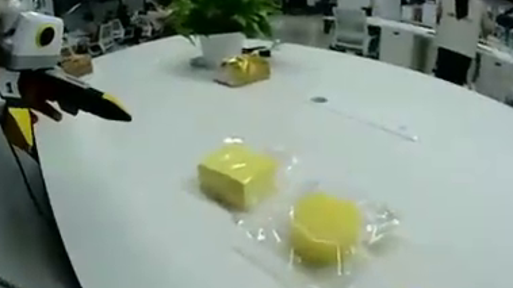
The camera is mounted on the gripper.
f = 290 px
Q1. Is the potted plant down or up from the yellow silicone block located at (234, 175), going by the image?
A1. Up.

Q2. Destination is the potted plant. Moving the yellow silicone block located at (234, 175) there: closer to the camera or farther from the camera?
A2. Farther.

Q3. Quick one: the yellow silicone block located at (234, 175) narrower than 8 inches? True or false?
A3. True.

